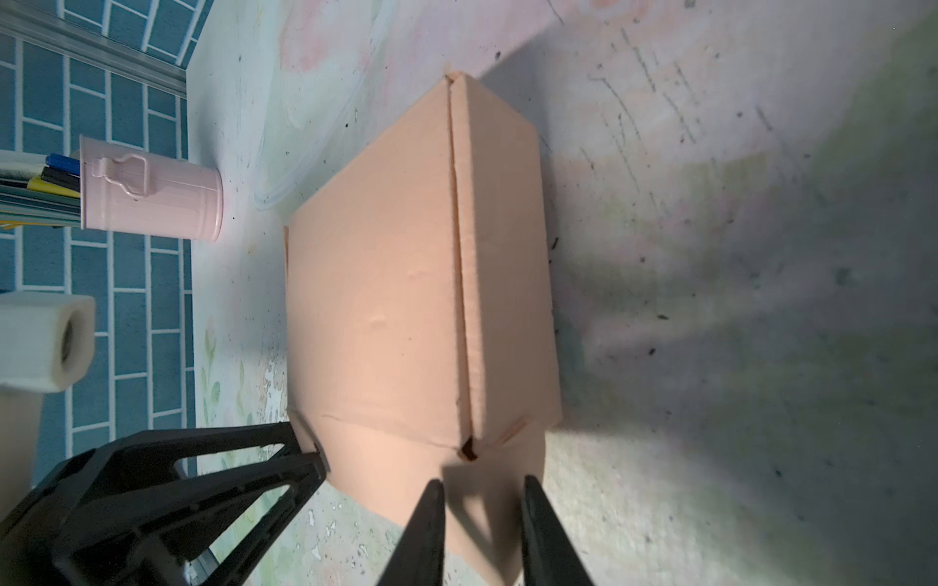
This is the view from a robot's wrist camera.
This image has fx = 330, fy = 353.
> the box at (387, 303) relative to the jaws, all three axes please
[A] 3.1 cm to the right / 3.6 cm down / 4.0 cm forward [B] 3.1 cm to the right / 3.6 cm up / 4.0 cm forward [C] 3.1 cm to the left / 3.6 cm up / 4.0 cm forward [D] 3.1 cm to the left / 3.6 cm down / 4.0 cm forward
[C] 3.1 cm to the left / 3.6 cm up / 4.0 cm forward
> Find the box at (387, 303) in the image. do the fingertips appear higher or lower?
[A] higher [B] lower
[B] lower
